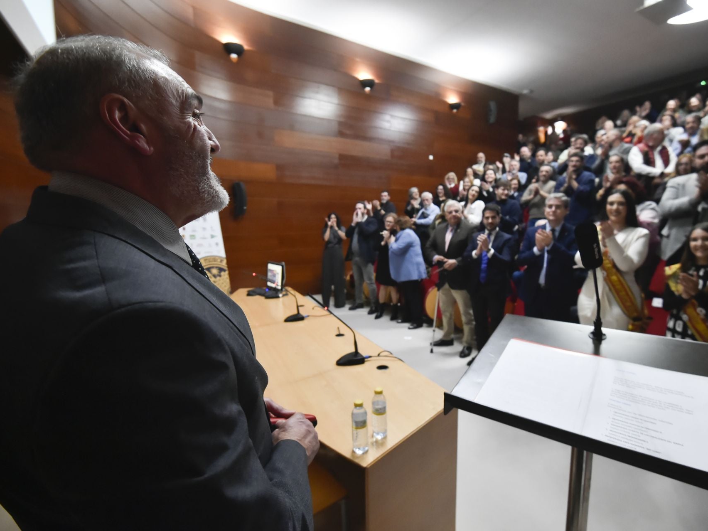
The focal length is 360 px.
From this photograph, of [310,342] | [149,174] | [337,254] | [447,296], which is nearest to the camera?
[149,174]

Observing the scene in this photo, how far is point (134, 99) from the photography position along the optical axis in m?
0.66

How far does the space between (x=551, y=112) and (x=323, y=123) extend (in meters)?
7.24

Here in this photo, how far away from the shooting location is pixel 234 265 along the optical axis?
18.3ft

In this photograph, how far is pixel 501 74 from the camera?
7.53 m

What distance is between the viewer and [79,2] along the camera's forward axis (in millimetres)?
3312

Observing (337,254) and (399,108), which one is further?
(399,108)

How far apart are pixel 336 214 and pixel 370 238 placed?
1.32 meters

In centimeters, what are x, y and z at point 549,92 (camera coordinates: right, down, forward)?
(465, -411, 837)

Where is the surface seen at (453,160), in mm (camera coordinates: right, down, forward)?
(2165, -2278, 7776)

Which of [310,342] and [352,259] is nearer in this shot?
[310,342]

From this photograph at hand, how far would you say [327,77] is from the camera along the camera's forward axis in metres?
6.08

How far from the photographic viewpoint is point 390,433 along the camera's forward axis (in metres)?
1.32

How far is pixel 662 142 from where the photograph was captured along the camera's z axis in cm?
429

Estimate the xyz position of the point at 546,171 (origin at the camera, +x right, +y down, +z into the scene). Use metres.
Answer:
(2.70, -1.32, 4.95)

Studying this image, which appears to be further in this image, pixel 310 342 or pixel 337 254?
pixel 337 254

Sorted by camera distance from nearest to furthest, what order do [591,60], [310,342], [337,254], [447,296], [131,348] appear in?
[131,348] < [310,342] < [447,296] < [337,254] < [591,60]

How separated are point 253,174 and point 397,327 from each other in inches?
124

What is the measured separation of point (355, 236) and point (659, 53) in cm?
682

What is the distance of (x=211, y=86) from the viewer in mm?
5144

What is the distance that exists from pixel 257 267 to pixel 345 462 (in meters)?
4.68

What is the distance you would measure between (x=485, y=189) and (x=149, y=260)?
554 centimetres

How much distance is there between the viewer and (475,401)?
0.88 m
